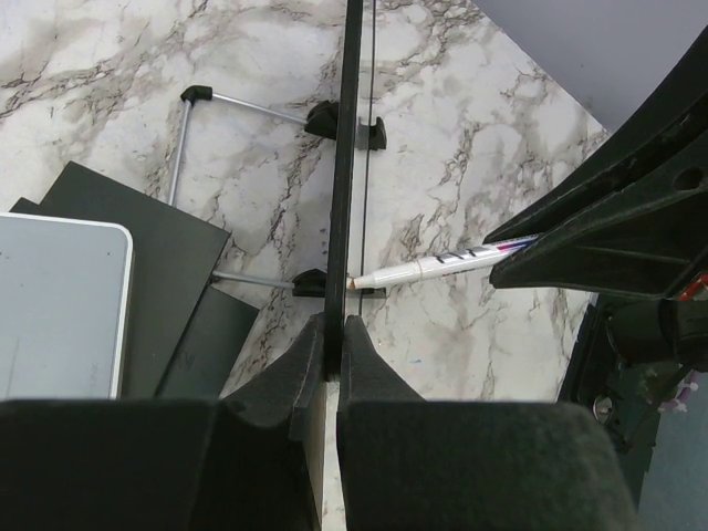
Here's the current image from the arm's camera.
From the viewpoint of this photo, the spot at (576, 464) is 3.1 centimetres away.
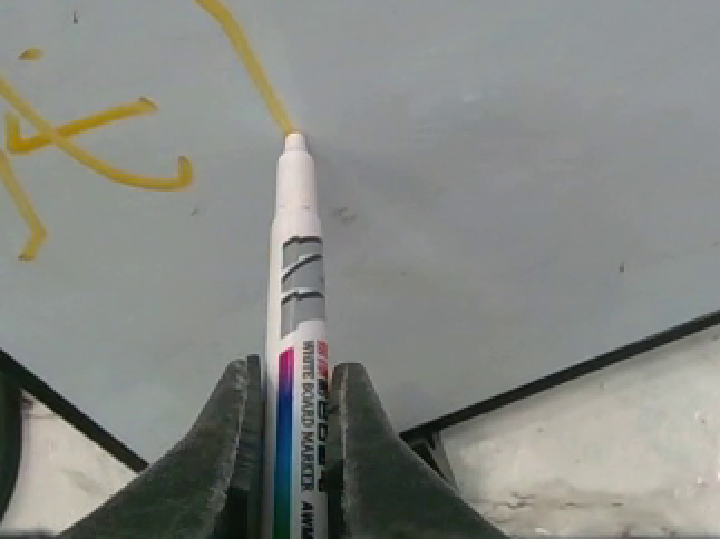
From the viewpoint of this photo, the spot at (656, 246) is 22.7 centimetres away.
